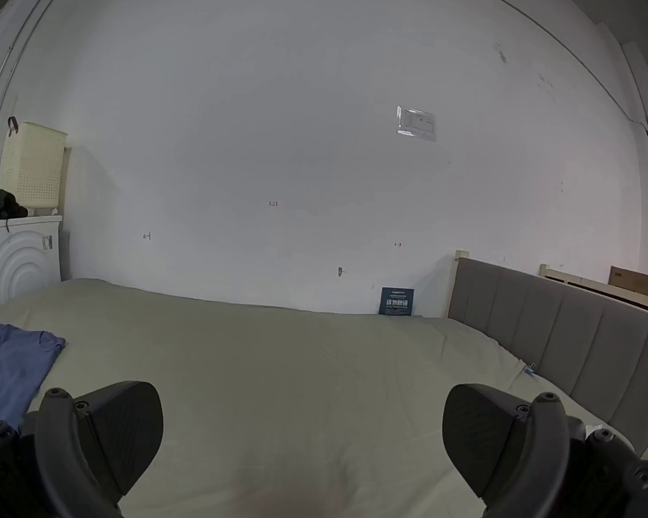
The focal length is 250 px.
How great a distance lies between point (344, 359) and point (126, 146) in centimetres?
145.9

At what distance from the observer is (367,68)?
1080mm

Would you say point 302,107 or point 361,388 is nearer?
point 361,388

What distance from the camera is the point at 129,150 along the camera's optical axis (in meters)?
0.997

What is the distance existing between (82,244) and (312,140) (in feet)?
4.676

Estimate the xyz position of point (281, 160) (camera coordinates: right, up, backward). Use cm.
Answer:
(-19.1, 45.7, -110.4)

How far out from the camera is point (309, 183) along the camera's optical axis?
1.131m

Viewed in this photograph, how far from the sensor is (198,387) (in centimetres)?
47.0

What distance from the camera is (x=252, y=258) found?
1144 mm

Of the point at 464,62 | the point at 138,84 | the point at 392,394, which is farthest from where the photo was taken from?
the point at 464,62

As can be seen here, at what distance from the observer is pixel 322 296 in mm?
1201

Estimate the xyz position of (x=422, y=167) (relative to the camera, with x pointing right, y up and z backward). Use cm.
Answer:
(50.1, 46.0, -117.9)

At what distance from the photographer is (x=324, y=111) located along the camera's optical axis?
3.587ft

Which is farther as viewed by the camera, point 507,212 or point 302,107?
point 507,212

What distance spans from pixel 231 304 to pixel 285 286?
26.5 centimetres

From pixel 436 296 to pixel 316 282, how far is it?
0.646m

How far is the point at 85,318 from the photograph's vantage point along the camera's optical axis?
1.977 feet

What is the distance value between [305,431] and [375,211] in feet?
3.249

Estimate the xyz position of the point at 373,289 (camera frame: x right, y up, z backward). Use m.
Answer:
(0.246, -0.149, -1.225)

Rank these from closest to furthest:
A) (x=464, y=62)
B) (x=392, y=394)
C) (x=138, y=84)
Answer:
1. (x=392, y=394)
2. (x=138, y=84)
3. (x=464, y=62)

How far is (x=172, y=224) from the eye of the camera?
3.548ft

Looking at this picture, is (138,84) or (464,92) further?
(464,92)

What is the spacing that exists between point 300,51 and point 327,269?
44.92 inches
